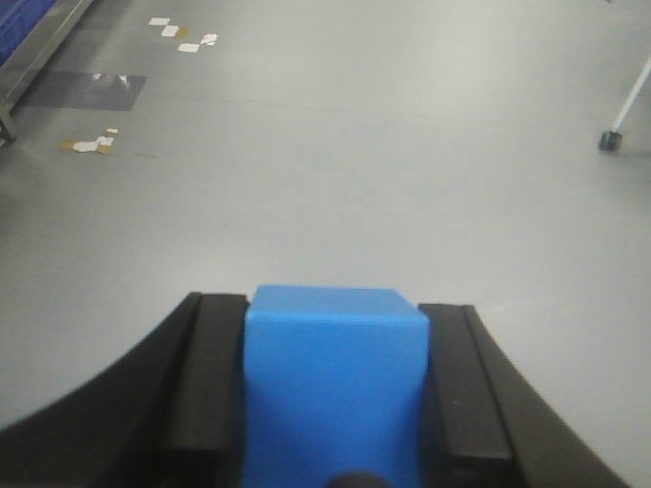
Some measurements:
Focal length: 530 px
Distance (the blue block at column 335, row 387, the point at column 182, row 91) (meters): 1.68
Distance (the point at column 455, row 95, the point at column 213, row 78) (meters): 0.95
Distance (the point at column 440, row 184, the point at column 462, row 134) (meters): 0.57
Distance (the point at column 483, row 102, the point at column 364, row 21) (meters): 0.86
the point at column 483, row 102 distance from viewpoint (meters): 2.10
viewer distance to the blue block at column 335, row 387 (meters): 0.09
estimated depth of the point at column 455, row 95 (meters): 2.04
